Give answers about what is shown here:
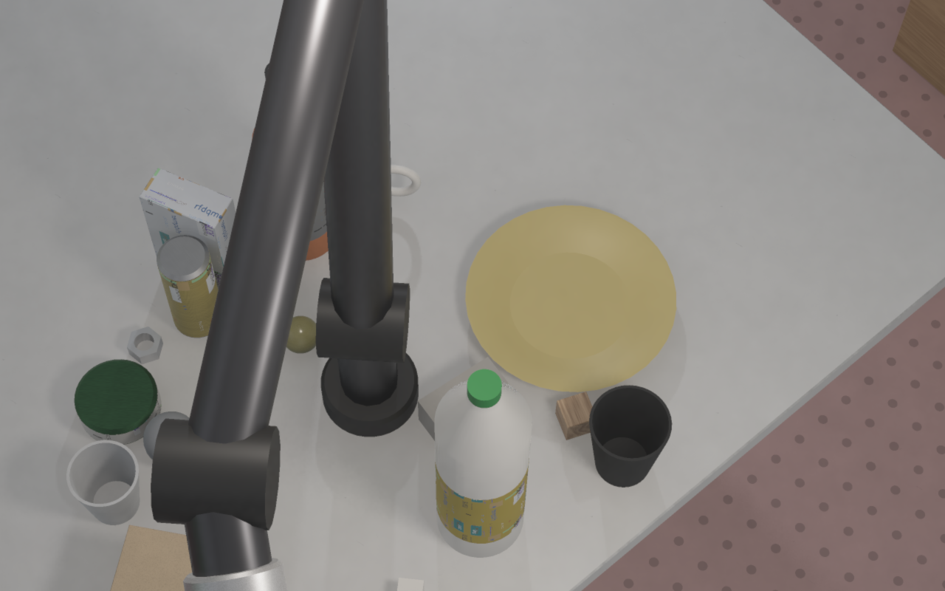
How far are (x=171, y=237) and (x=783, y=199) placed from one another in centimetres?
67.1

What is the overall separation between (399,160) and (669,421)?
46.3 cm

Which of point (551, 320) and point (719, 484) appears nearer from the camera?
point (551, 320)

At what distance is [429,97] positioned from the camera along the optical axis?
82.83 inches

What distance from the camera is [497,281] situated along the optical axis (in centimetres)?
198.1

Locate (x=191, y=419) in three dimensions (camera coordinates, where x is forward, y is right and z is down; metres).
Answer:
(1.352, -0.205, 0.091)

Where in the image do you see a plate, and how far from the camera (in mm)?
[571,298], 1979 mm

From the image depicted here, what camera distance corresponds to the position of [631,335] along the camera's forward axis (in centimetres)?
195.5

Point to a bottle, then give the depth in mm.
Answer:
[481, 465], 1639 mm

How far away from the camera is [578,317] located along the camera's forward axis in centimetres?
196.9

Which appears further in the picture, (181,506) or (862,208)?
(862,208)

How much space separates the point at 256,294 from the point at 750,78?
947 mm

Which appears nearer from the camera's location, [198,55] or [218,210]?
[218,210]

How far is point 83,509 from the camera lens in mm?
1866

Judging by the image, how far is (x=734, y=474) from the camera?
2.694 m

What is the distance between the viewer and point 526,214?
6.577ft

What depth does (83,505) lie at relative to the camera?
5.932 feet

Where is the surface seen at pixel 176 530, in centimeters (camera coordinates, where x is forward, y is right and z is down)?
(185.6, -29.7, 23.6)

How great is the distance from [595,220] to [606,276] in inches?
2.51
